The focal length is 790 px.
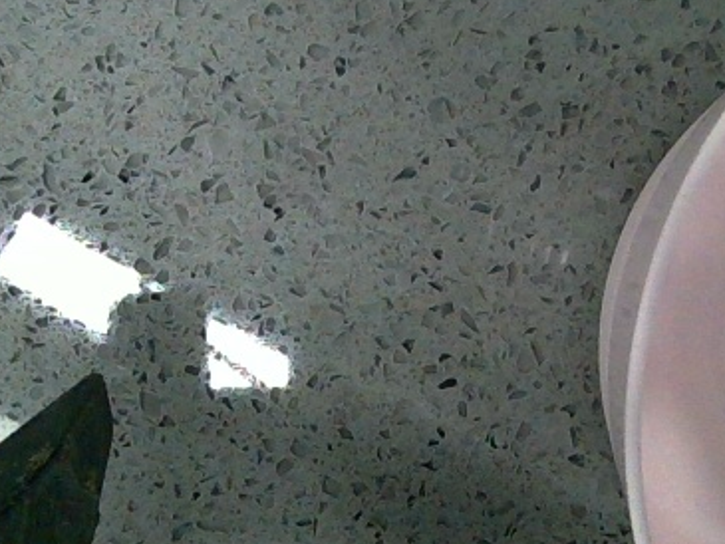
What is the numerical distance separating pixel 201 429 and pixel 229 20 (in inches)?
2.55

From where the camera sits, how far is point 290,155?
0.12m

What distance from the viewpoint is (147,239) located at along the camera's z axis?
124 millimetres

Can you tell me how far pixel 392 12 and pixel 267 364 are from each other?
0.06 m

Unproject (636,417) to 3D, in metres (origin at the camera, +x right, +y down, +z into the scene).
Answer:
(0.028, 0.015, 0.082)

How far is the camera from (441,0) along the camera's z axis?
12.1 centimetres

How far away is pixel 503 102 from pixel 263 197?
0.04 metres

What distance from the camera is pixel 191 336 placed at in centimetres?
12.6

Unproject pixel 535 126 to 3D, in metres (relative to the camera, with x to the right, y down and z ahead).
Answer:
(0.027, -0.023, 0.123)

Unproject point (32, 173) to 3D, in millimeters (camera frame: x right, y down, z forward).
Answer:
(-52, -16, 123)

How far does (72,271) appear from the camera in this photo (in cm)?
12.4

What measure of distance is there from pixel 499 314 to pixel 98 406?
6.2 centimetres

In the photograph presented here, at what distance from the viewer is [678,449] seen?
12.5 centimetres

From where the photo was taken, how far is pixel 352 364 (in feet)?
0.42

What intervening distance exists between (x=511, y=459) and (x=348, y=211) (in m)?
0.05

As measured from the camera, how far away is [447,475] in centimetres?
12.8

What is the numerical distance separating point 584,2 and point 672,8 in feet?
0.05

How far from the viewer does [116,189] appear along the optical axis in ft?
0.41
